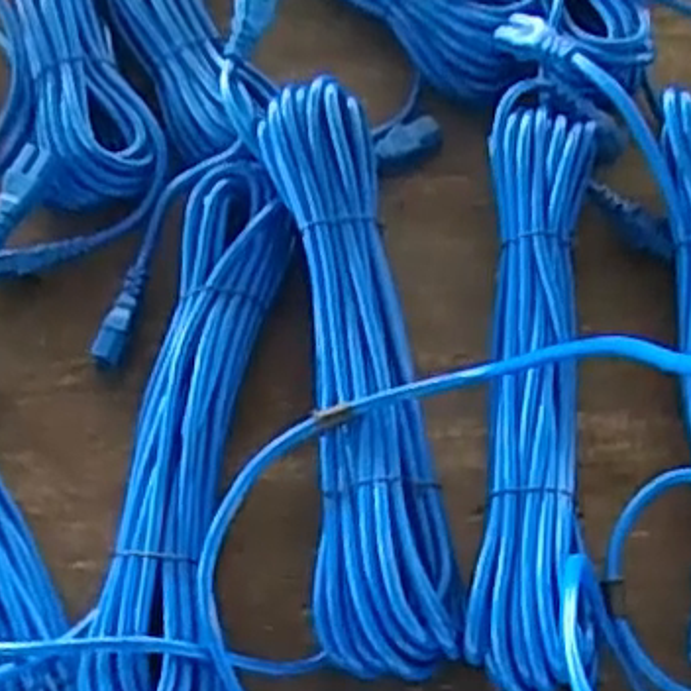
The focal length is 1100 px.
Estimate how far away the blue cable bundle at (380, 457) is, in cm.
60.9
